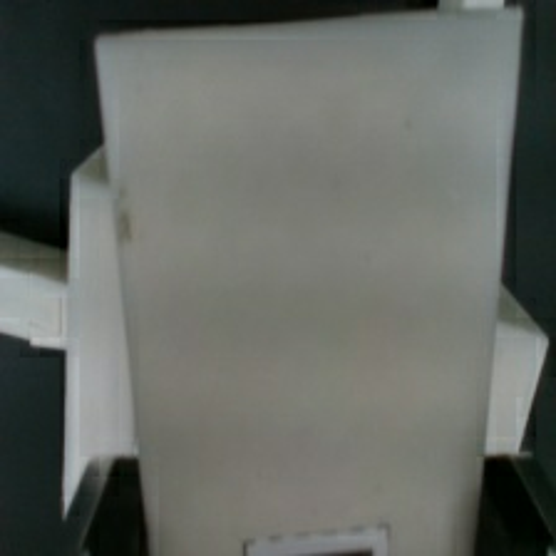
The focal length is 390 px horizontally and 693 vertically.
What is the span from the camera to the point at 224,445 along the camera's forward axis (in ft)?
0.230

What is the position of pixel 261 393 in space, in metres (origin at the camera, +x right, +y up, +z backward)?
(-0.004, -0.012, -0.068)

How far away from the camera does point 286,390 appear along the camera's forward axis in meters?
0.069

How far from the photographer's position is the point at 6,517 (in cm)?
25.2

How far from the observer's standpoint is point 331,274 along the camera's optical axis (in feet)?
0.214

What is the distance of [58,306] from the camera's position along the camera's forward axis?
0.207 meters

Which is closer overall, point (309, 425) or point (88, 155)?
point (309, 425)

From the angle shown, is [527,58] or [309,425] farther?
[527,58]

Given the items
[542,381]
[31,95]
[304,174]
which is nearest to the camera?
[304,174]

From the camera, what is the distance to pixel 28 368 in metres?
0.236

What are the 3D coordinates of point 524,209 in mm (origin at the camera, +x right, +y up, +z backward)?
(149, 22, -241)

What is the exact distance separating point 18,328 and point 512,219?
0.288 metres

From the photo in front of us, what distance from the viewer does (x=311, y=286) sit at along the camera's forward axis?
0.215ft

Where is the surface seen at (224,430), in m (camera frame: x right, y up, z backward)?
(-0.010, -0.016, -0.069)

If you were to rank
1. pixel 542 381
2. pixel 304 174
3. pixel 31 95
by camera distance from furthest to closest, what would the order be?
pixel 542 381 > pixel 31 95 > pixel 304 174

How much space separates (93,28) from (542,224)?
270mm

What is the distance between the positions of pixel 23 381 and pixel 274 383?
0.230m

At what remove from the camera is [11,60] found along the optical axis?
209 millimetres

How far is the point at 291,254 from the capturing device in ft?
0.211

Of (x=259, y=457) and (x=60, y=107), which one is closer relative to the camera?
(x=259, y=457)

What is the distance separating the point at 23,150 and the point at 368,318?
221 millimetres
